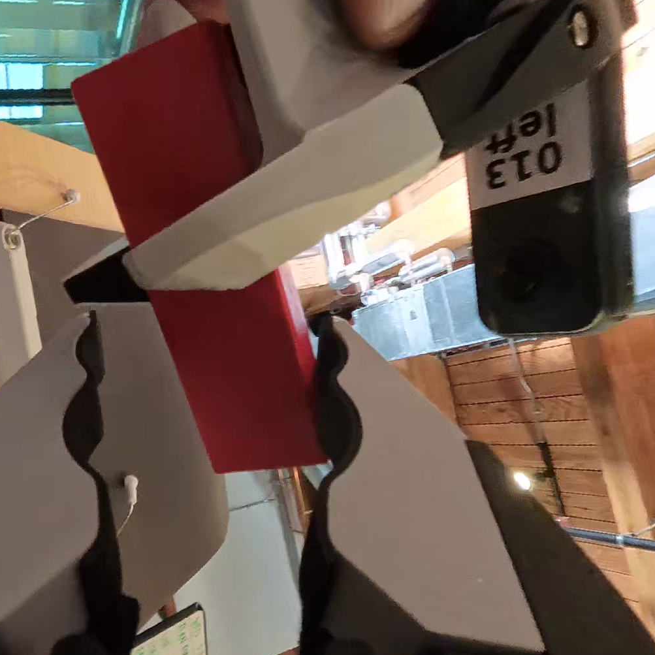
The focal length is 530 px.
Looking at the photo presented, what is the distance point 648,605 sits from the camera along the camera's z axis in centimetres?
238.8

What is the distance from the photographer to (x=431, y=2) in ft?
0.334

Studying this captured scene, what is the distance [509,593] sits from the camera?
71 millimetres

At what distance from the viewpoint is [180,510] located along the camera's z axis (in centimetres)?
41.1

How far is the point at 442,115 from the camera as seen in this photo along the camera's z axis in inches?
3.91

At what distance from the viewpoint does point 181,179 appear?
9.8cm

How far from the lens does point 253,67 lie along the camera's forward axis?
8.8 cm

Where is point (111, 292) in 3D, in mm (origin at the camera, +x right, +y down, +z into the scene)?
(-50, -8, 113)

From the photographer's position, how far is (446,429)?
0.099 metres

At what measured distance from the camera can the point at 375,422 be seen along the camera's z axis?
98 mm
